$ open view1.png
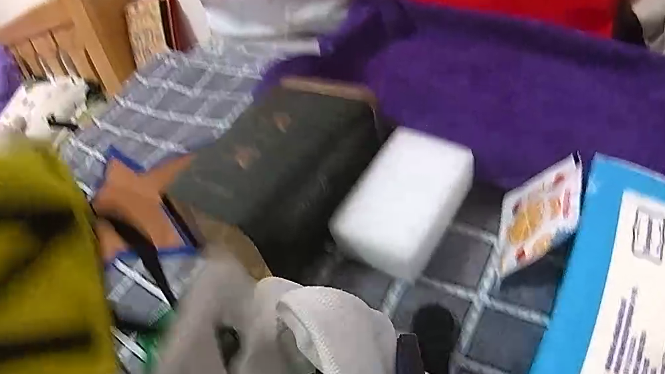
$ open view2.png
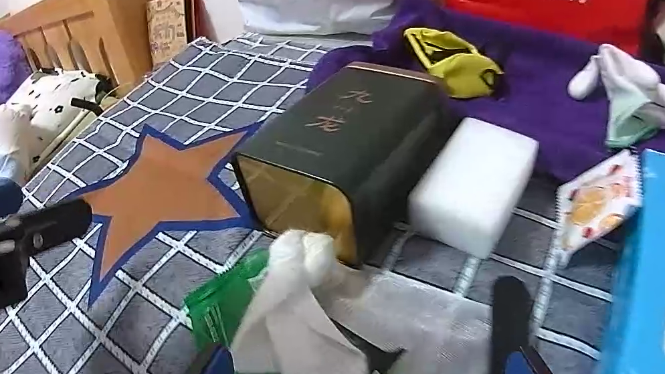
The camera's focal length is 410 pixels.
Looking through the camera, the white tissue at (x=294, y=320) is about 16.7 centimetres away.
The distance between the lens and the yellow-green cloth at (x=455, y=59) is 31.5 centimetres.
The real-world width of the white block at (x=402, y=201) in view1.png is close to 5.6 centimetres.
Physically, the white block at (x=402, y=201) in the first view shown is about 8.5 centimetres in length.
